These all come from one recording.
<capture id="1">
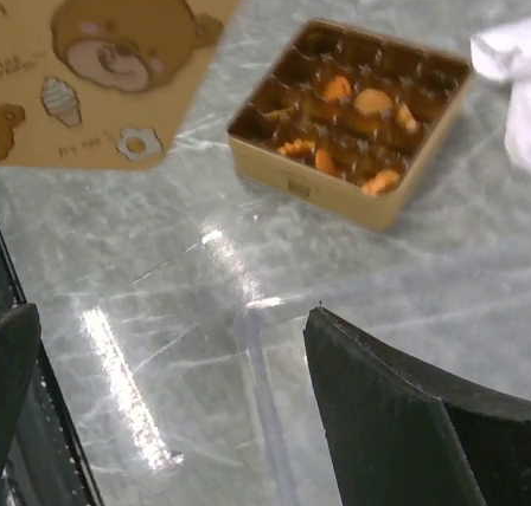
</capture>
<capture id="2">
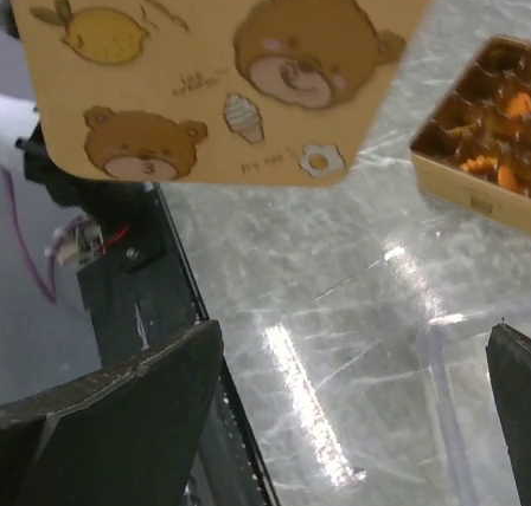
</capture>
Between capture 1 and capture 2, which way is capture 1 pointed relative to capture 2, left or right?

Right

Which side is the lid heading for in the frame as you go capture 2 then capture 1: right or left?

Left

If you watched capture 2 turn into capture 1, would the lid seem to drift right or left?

Left

